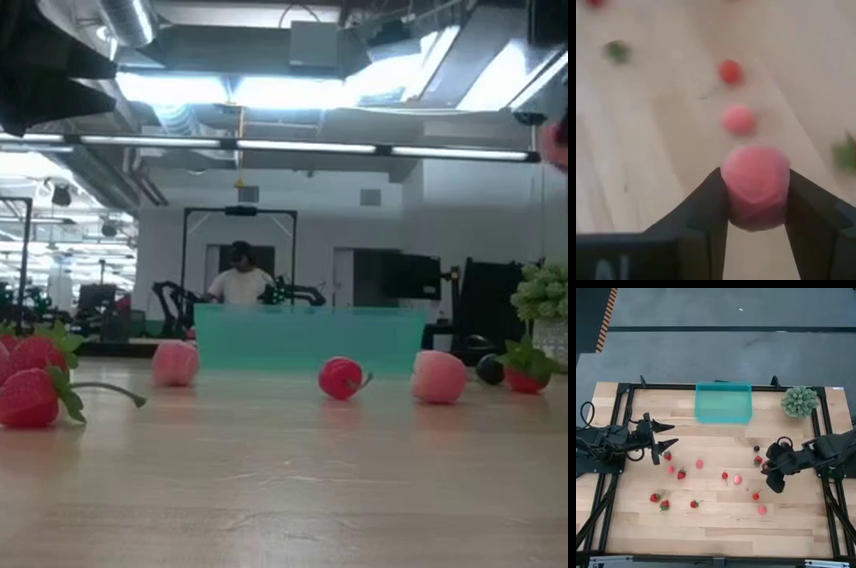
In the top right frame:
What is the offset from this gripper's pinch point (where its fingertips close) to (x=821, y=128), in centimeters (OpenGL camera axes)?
(8.5, 3.0, -13.2)

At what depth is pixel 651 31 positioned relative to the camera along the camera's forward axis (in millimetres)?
343

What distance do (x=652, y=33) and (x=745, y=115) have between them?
0.188 meters

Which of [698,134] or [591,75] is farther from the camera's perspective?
[591,75]

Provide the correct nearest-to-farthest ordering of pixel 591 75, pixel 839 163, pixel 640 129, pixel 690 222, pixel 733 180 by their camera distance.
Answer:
pixel 690 222 → pixel 733 180 → pixel 839 163 → pixel 640 129 → pixel 591 75

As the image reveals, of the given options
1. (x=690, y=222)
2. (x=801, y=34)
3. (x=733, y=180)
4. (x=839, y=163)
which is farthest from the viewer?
(x=801, y=34)

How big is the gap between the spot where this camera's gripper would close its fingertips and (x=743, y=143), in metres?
0.156

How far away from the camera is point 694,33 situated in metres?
0.319

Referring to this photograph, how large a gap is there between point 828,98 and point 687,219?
0.225m

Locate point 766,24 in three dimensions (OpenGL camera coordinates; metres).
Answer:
(0.059, 0.133, -0.287)

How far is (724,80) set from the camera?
28.8cm

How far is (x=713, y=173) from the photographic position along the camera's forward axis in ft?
0.314

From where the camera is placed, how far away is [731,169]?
0.302ft

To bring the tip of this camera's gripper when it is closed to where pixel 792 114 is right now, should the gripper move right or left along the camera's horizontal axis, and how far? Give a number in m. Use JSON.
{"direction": "right", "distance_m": 0.060}

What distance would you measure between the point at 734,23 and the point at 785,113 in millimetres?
132

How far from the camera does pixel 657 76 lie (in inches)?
12.66

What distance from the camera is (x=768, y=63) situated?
0.902 feet

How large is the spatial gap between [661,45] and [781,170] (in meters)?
0.291

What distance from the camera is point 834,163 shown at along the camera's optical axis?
0.228 metres

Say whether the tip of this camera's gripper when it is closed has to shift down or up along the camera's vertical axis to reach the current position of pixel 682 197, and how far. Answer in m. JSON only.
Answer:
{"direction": "down", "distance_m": 0.042}

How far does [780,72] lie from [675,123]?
0.130m

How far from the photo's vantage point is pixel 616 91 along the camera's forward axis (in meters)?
0.339

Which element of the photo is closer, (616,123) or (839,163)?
(839,163)

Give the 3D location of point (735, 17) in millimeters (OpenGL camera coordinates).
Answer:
(23, 148, -304)

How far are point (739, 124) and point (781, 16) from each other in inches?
5.51

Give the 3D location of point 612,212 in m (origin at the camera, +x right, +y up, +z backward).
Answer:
(-0.119, -0.084, -0.299)

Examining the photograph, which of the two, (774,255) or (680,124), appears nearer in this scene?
(774,255)
